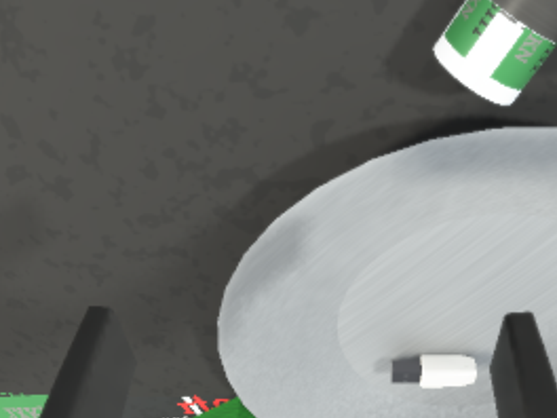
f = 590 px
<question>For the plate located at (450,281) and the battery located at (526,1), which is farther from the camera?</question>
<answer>the plate</answer>
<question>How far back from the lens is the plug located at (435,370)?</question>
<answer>23 cm</answer>
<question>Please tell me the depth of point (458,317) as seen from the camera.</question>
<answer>22 cm</answer>
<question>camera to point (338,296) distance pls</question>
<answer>22 cm</answer>
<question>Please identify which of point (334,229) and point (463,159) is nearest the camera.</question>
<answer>point (463,159)</answer>
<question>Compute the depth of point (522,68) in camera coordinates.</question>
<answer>13 cm</answer>
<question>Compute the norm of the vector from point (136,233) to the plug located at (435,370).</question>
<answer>13 cm</answer>
